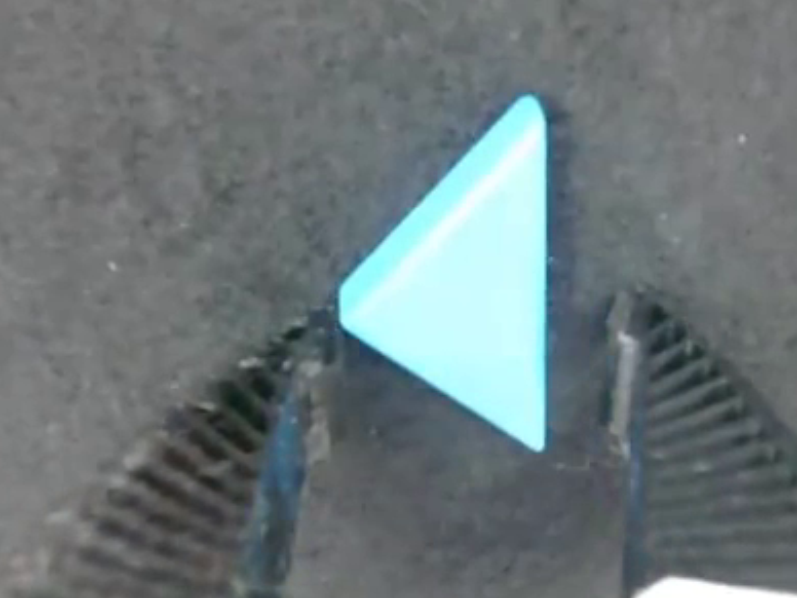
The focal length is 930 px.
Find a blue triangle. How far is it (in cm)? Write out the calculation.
Position in the image: (446, 296)
Edges: (352, 273), (545, 273)
Size in pixels = 545 - 352 = 193 px
True size: about 2.5 cm
Distance = focal length * true size / size in pixels = 930 * 2.5 / 193 = 12.0 cm
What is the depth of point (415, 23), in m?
0.108
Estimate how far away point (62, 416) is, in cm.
12.6
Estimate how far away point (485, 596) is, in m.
0.155
